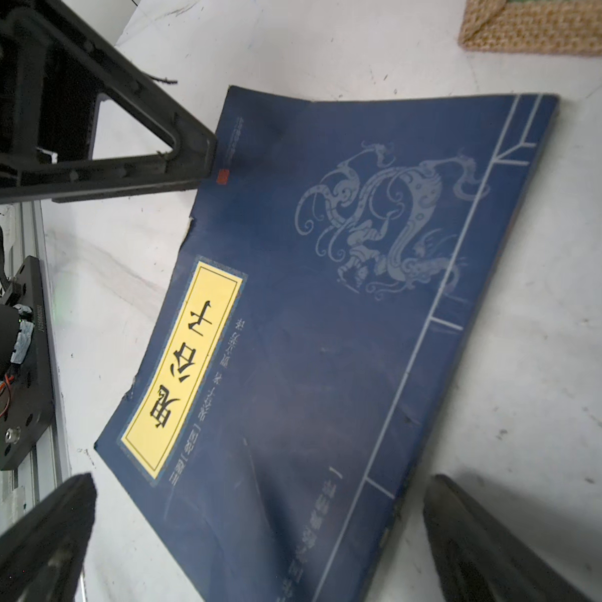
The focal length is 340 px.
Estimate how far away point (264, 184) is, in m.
0.165
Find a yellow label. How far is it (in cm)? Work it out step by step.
Position in the image: (153, 431)
Edges: (139, 462), (222, 270)
Apparent size = √((222 − 139)² + (462 − 270)²) = 209 px
Physical size ≈ 10.1 cm
Distance from the camera = focal length × physical size / apparent size = 340 × 10.1 / 209 = 16.4 cm
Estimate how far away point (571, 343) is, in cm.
8.7
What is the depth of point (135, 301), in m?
0.223
